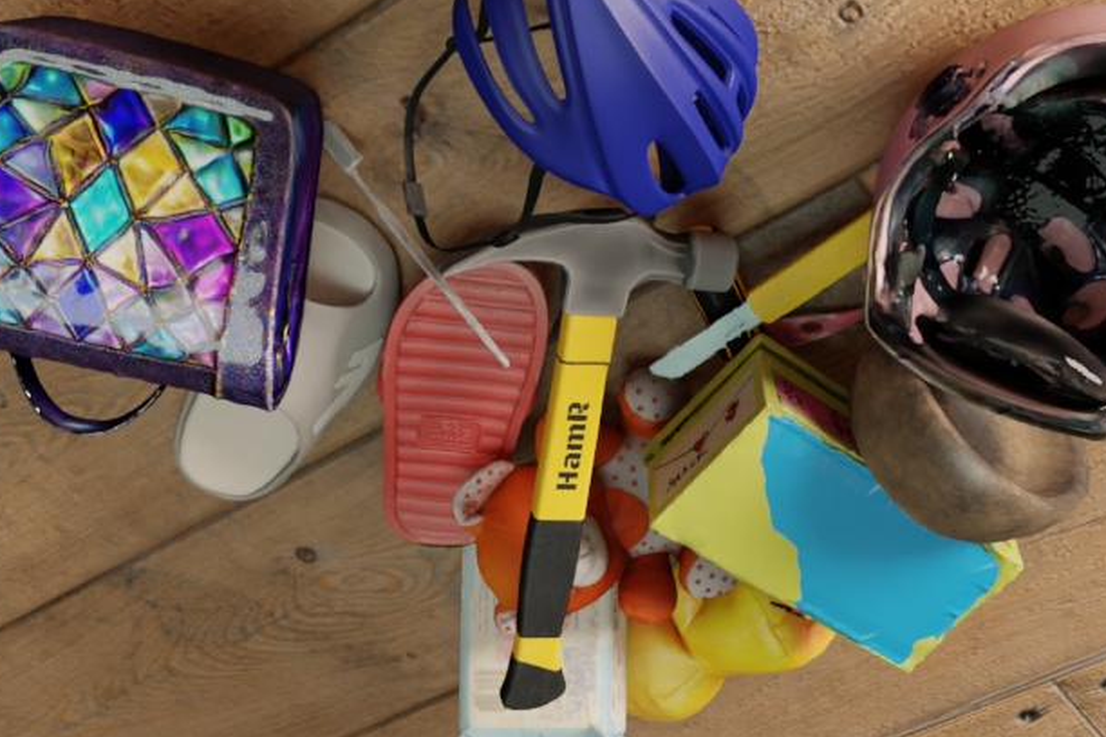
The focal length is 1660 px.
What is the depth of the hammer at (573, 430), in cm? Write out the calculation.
Opposite edges: (513, 236), (557, 699)
True span across the view ≈ 27.7 cm
Span in pixels = √((557 - 513)² + (699 - 236)²) = 465 px
Distance = focal length × true span / span in pixels = 1660 × 27.7 / 465 = 98.9 cm
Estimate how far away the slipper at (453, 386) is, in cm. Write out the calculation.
Opposite edges: (482, 265), (424, 545)
True span across the view ≈ 18.5 cm
Span in pixels = √((482 - 424)² + (545 - 265)²) = 286 px
Distance = focal length × true span / span in pixels = 1660 × 18.5 / 286 = 107.4 cm
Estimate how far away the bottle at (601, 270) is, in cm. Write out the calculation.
Opposite edges: (616, 221), (617, 322)
True span across the view ≈ 6.3 cm
Span in pixels = √((617 - 616)² + (322 - 221)²) = 101 px
Distance = focal length × true span / span in pixels = 1660 × 6.3 / 101 = 103.5 cm
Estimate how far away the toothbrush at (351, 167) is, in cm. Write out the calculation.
Opposite edges: (323, 125), (505, 367)
True span across the view ≈ 17.9 cm
Span in pixels = √((505 - 323)² + (367 - 125)²) = 303 px
Distance = focal length × true span / span in pixels = 1660 × 17.9 / 303 = 98.1 cm
